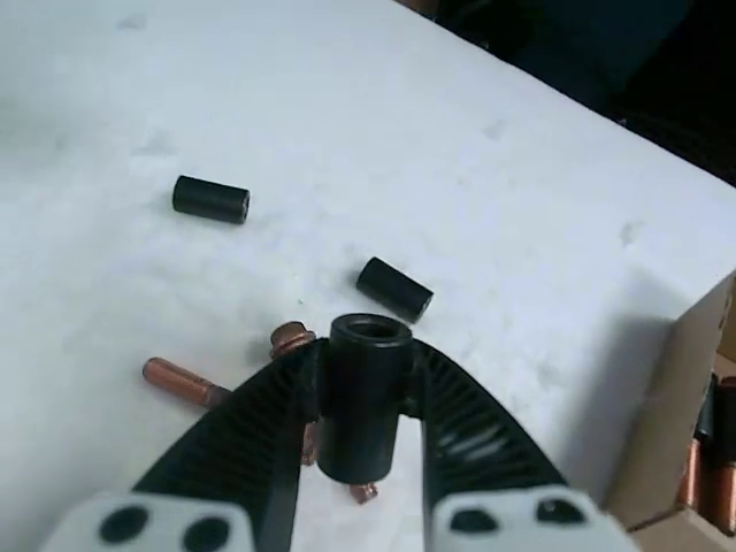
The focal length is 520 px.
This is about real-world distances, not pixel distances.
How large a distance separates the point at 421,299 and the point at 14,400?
16.1 centimetres

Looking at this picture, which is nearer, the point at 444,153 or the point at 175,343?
the point at 175,343

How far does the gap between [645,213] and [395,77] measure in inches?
8.00

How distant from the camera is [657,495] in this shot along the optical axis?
175 mm

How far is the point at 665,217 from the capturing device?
34.7 centimetres

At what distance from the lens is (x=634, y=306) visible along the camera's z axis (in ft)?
0.941

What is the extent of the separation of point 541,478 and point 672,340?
0.214 m

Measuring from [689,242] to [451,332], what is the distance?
0.641 ft

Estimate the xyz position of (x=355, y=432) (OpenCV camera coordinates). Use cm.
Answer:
(-0.5, 3.7, 12.1)

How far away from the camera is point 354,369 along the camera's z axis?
0.380ft

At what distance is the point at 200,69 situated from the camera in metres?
0.341

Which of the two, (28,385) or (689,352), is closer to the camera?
(28,385)

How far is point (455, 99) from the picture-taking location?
392mm

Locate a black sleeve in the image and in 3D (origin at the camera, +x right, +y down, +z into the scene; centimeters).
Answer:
(366, 403), at (-0.3, 2.9, 11.9)

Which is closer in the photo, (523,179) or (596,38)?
(523,179)

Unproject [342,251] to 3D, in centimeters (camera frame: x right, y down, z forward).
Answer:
(-1.9, -1.3, 26.4)

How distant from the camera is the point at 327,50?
0.399m

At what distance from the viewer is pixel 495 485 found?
8.4cm
